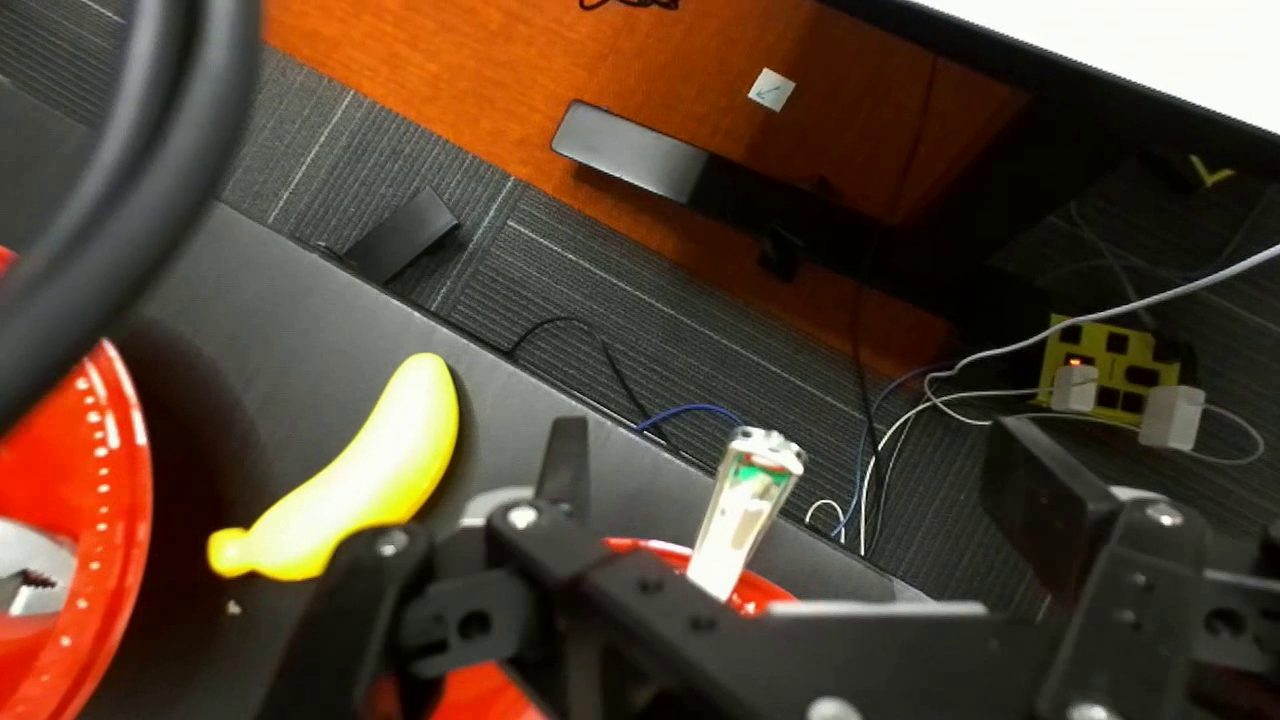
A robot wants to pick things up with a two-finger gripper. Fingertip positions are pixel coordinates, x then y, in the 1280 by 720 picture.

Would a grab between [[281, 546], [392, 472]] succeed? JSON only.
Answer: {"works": false, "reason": "too_narrow"}

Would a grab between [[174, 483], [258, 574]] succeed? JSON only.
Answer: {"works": false, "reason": "finger_hits_object"}

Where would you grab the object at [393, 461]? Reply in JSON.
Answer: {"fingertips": [[301, 424], [451, 568]]}

